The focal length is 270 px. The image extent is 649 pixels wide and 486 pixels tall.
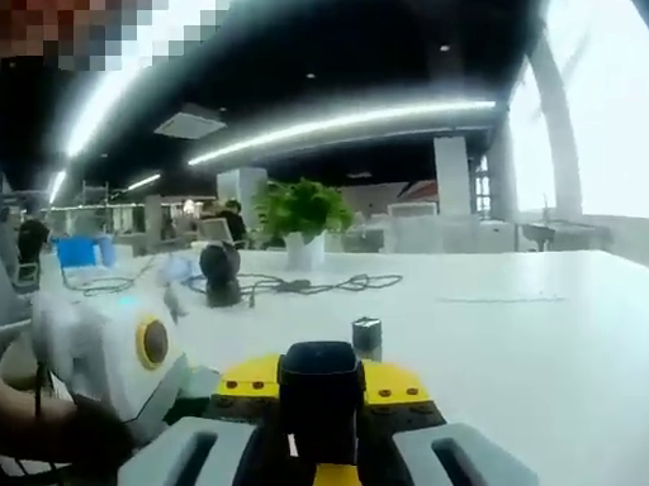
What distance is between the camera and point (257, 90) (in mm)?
2959

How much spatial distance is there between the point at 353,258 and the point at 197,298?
638mm

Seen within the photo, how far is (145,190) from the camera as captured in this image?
4.48m

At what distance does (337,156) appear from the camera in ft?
16.52

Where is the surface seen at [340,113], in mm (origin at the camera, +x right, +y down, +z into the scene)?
(233, -1981, 3758)

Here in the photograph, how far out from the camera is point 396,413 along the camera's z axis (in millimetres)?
66

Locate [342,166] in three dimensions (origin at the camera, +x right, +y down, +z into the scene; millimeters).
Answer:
(354, -1487, 5064)

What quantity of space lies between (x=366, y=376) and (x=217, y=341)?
364mm

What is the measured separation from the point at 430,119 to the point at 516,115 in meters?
1.54

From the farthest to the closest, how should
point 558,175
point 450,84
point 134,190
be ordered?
point 134,190
point 450,84
point 558,175

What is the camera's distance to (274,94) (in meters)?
3.11

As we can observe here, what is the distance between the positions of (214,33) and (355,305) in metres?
2.67

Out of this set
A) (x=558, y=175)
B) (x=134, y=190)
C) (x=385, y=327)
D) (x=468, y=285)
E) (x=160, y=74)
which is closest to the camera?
(x=385, y=327)

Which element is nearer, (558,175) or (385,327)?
(385,327)

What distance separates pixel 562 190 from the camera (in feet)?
5.66

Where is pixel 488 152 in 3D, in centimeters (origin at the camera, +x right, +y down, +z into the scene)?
(336.8, -183.9, 454.7)

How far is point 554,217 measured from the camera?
6.361 ft

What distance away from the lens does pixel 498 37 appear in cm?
171.5

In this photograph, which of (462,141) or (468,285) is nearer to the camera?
(468,285)

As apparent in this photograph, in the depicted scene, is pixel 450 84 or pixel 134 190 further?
pixel 134 190

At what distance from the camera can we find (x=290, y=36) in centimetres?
201.2

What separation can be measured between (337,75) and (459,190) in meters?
3.17

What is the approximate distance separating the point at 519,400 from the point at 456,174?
514.1 centimetres
